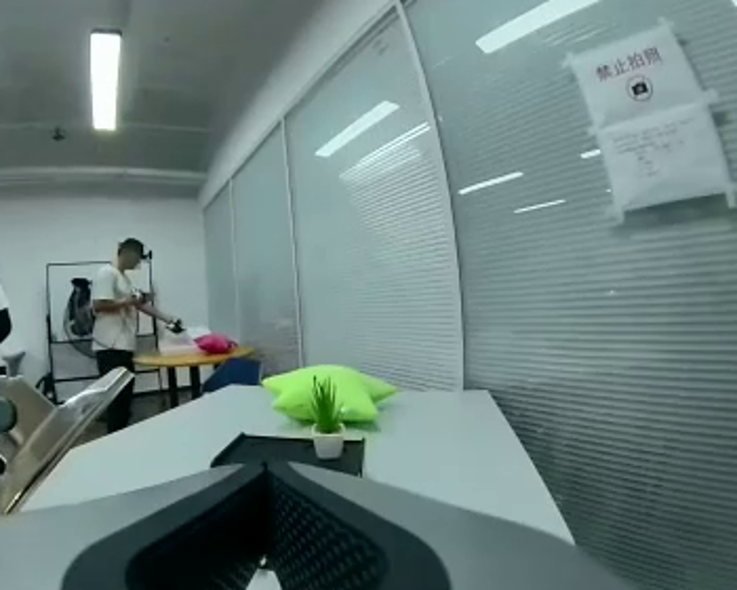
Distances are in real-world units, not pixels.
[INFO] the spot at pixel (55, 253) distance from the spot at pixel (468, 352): 384.0 cm
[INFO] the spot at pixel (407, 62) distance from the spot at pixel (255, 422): 144.6 cm
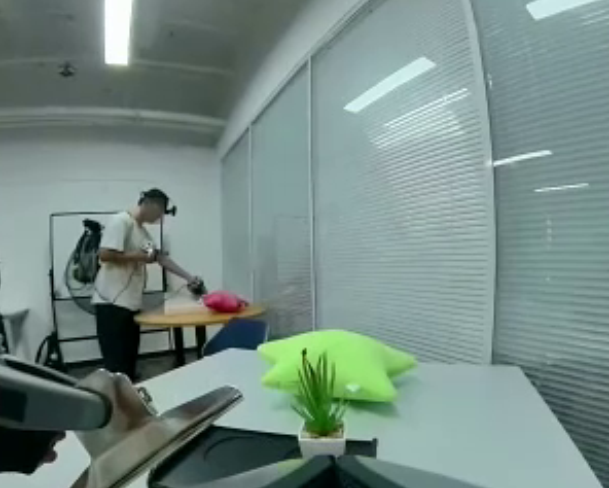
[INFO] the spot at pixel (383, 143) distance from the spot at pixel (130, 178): 300.6 cm
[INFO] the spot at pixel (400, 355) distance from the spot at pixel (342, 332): 15.0 cm
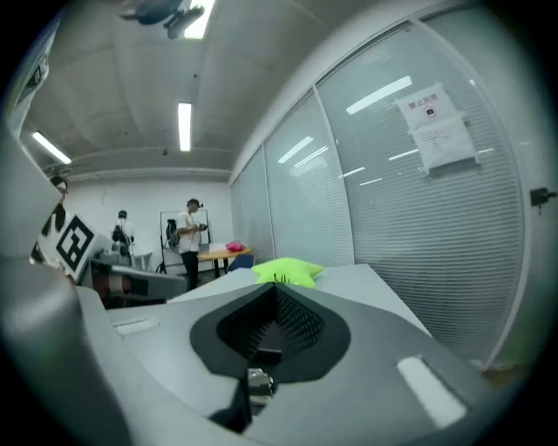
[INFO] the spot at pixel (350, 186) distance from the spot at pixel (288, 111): 113.8 cm
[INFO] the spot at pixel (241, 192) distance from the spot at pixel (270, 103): 169.5 cm
